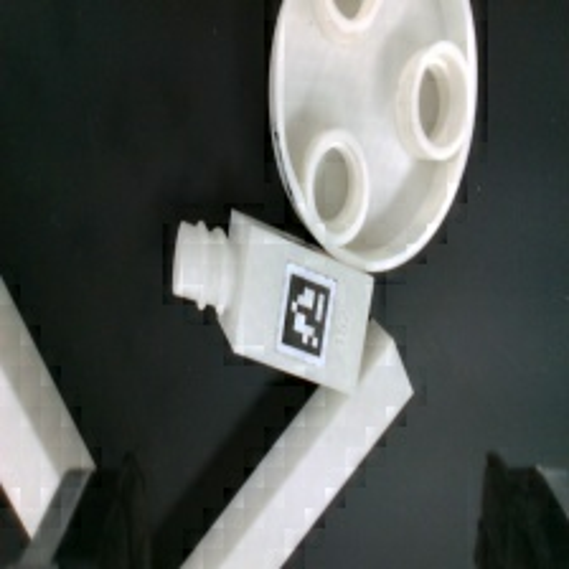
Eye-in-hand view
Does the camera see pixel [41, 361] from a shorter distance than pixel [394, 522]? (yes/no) yes
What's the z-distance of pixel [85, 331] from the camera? approximately 21.2cm
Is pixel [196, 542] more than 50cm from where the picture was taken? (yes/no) no
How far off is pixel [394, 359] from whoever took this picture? approximately 20.8cm
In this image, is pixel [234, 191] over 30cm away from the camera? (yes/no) no
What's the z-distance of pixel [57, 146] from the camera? approximately 20.2cm
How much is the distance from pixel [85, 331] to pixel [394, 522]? approximately 19.1cm
